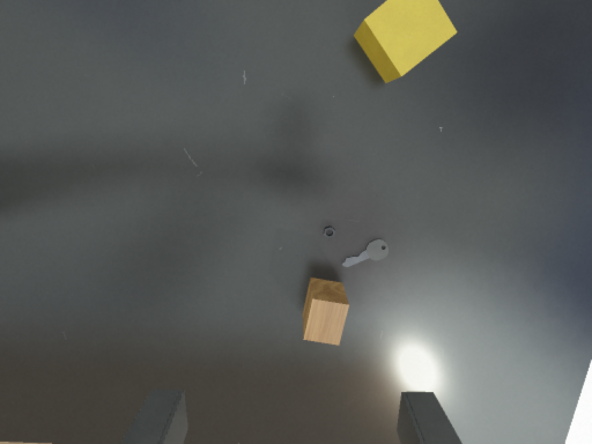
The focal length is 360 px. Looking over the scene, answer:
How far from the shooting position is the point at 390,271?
340mm

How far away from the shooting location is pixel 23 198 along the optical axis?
1.051 feet

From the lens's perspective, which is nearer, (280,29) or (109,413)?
(280,29)

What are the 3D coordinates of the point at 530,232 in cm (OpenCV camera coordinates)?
(21.5, 1.0, 33.1)

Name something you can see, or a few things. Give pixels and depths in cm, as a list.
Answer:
- key (369,252): 33.2 cm
- nut (332,234): 32.6 cm
- block (325,311): 30.3 cm

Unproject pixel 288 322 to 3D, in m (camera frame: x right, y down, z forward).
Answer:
(-0.007, 0.099, 0.354)

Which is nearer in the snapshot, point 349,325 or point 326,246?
point 326,246

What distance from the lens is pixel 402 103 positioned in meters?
0.30

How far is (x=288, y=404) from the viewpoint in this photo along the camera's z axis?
38.1 centimetres

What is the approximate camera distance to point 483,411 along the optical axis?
15.12 inches

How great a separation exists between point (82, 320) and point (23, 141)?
173mm

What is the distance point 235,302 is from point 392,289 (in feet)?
0.50

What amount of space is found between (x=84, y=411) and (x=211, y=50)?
384mm

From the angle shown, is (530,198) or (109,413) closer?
(530,198)

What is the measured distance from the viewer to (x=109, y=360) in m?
0.36

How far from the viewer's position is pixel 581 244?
1.096 feet

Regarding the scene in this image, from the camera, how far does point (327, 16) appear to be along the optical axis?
0.28m

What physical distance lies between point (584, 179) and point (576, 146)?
0.03 metres
